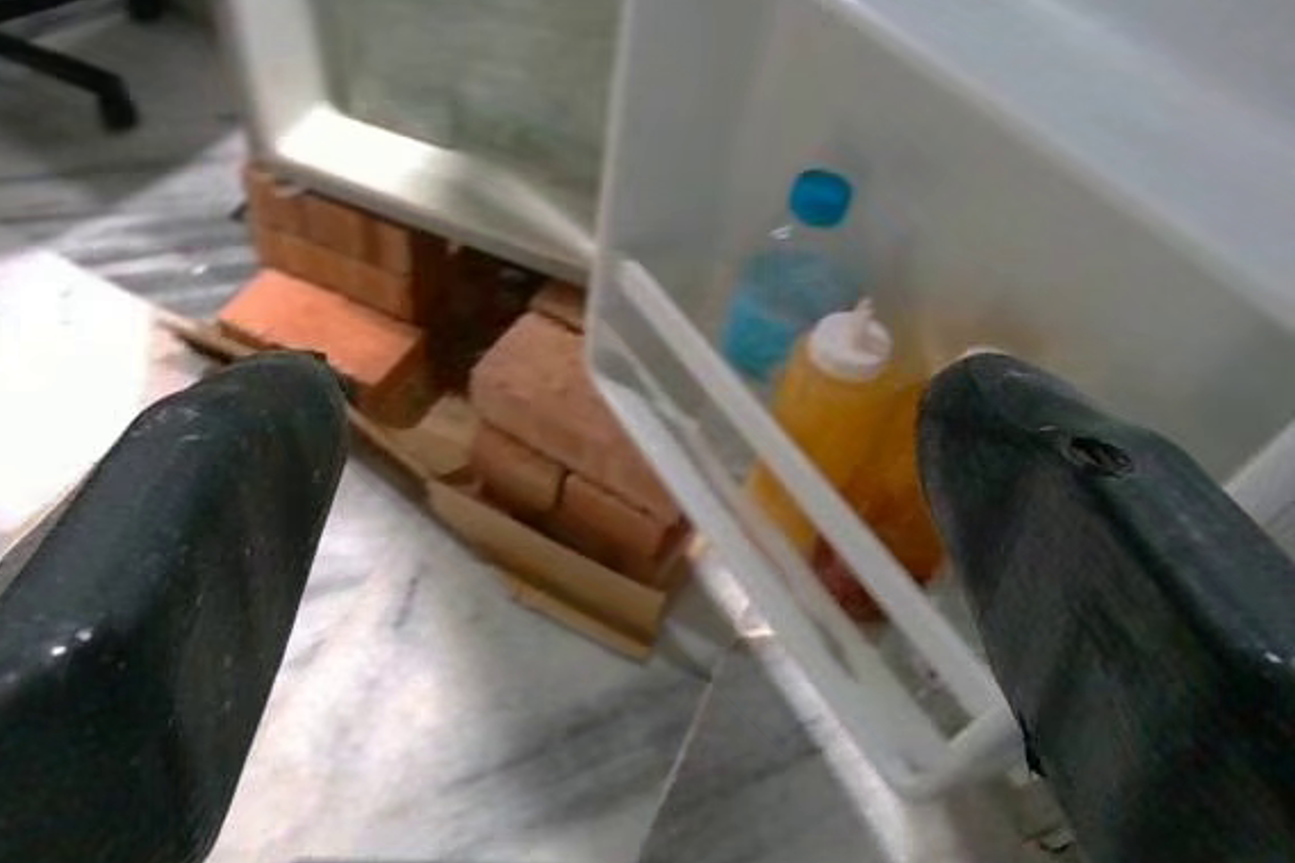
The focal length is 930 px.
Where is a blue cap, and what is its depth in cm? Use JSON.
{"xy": [822, 194], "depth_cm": 46.1}
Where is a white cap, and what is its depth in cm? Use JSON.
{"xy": [847, 342], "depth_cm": 46.8}
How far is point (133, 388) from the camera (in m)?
1.019
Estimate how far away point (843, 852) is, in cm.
76.4
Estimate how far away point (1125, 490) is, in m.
0.068
